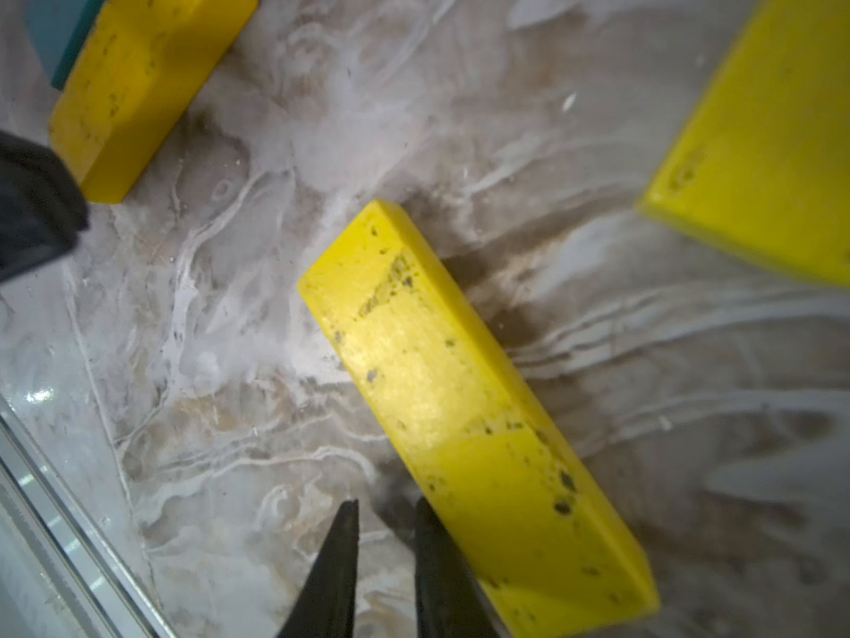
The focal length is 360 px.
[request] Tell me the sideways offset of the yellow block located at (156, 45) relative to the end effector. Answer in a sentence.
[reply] The left/right gap between the gripper fingers and the yellow block located at (156, 45) measures 0.064 m left.
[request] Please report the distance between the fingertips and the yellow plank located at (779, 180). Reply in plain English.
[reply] Distance from the fingertips to the yellow plank located at (779, 180): 0.098 m.
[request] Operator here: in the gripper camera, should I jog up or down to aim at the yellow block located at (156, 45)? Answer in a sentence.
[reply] In the camera picture, the jaws need to travel toward the yellow block located at (156, 45) by going up.
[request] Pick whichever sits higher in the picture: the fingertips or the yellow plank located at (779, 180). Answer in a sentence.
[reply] In the picture, the yellow plank located at (779, 180) appears higher than the fingertips.
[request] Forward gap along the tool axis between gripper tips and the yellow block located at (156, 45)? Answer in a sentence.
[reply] Projected onto the approach axis, the distance from the fingertips to the yellow block located at (156, 45) comes to 0.055 m.
